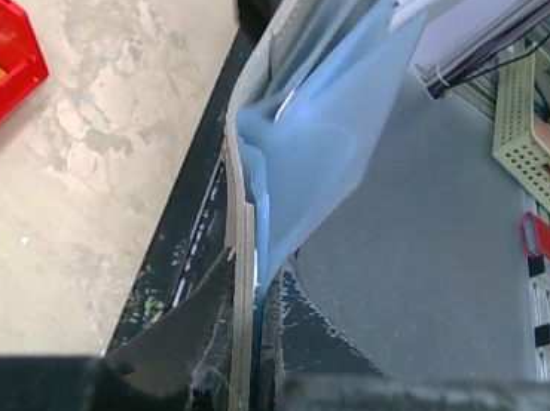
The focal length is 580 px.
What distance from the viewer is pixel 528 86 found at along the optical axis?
977mm

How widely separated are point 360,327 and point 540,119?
0.570 m

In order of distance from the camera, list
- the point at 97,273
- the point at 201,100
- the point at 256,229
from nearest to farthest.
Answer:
the point at 256,229, the point at 97,273, the point at 201,100

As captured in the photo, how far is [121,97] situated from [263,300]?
524 mm

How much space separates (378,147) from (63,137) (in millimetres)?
423

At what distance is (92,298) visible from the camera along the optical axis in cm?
49.0

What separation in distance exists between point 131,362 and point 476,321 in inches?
29.04

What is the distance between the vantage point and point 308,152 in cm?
12.6

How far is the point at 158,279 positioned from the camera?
53.1 centimetres

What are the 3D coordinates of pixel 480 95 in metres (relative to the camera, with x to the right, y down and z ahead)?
(0.374, -0.199, 1.026)

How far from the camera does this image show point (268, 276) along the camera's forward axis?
0.386 ft

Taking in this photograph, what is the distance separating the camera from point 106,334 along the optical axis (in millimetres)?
484

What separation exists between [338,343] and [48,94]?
52.5 centimetres

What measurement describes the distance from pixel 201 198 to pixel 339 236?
0.174m

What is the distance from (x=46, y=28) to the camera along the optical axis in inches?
22.59

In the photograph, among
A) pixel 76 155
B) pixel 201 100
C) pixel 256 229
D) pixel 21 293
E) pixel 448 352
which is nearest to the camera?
pixel 256 229

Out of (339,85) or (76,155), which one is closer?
(339,85)

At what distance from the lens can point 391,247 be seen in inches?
28.23

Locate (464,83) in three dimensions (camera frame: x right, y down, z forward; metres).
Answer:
(0.340, -0.218, 1.014)

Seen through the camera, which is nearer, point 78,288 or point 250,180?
point 250,180

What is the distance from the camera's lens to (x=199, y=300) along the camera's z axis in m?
0.106

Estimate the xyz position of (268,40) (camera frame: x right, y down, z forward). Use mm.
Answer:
(-1, -37, 127)
